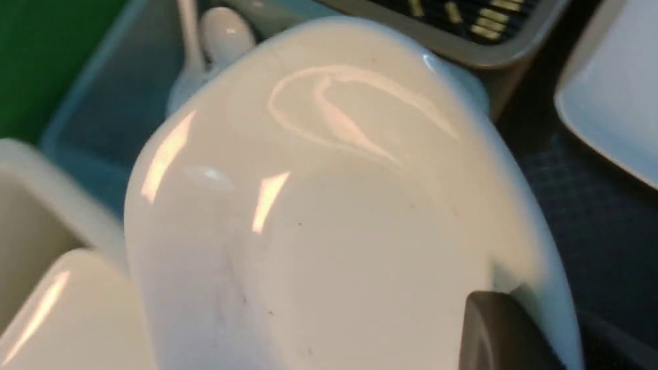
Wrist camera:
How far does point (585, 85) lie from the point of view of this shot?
roughly 413 millimetres
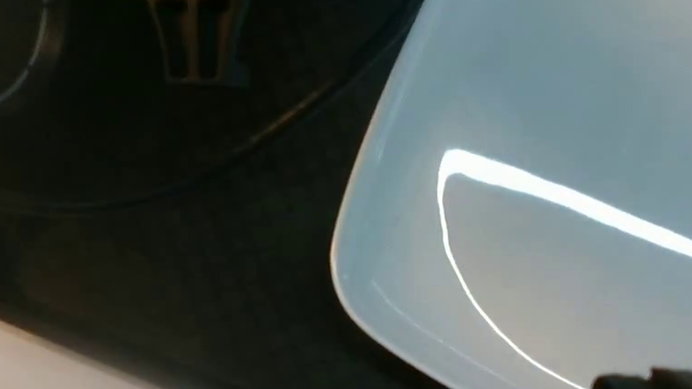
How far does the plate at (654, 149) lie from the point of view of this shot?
roughly 345 millimetres
